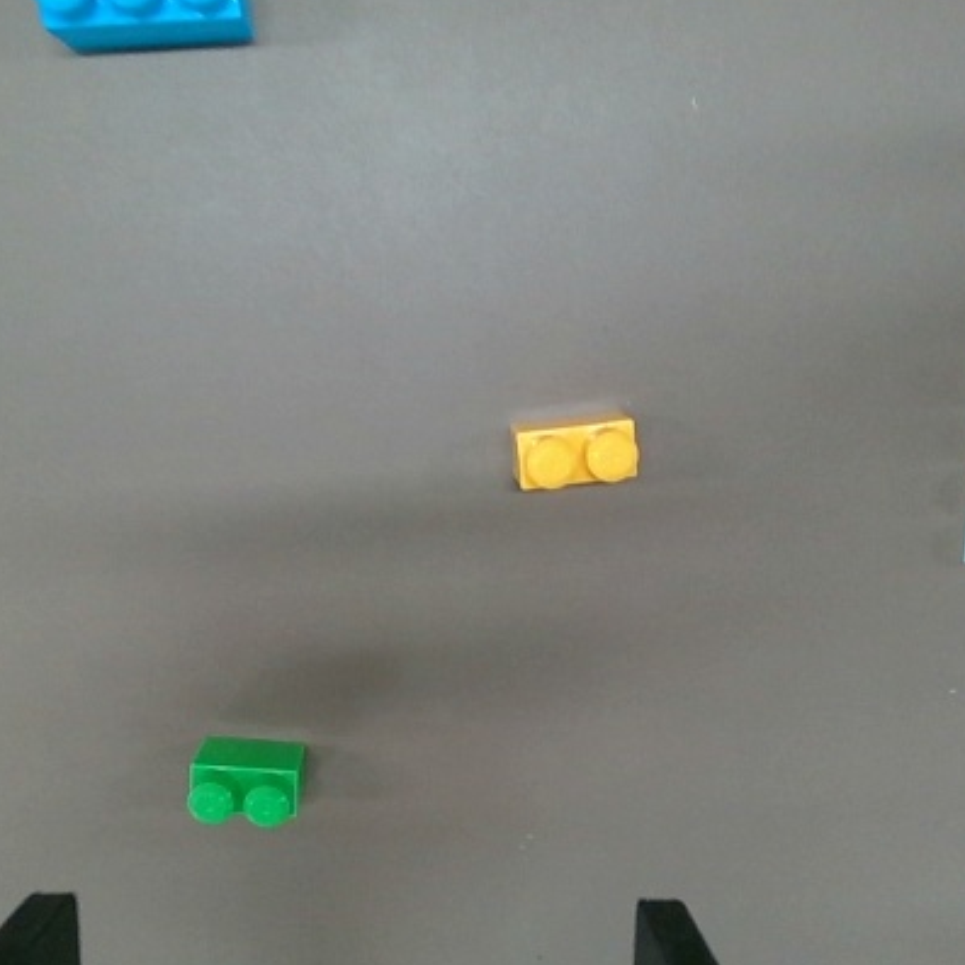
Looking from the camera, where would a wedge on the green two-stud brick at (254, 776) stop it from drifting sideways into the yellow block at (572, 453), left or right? right
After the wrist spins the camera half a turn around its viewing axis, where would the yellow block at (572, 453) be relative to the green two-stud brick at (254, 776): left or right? left
